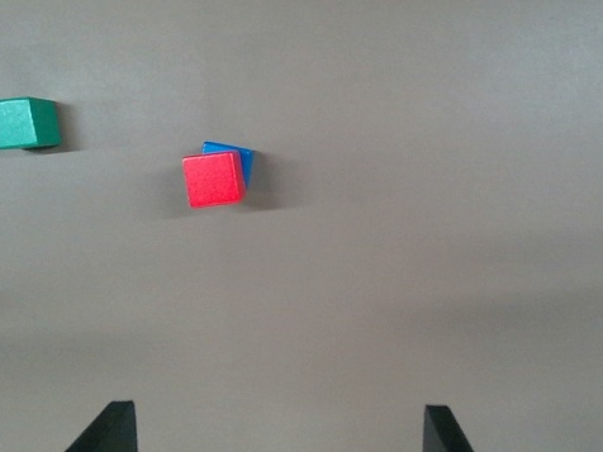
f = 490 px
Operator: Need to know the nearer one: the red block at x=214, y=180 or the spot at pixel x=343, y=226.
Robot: The red block at x=214, y=180.
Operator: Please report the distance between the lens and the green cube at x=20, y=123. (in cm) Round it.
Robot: 52 centimetres.
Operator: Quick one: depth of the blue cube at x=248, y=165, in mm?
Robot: 539 millimetres.
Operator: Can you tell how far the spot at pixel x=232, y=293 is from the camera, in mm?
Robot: 593 millimetres.
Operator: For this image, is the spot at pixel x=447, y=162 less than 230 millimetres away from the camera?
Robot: No.
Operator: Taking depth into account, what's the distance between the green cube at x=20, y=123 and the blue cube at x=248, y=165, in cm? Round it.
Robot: 24 centimetres.
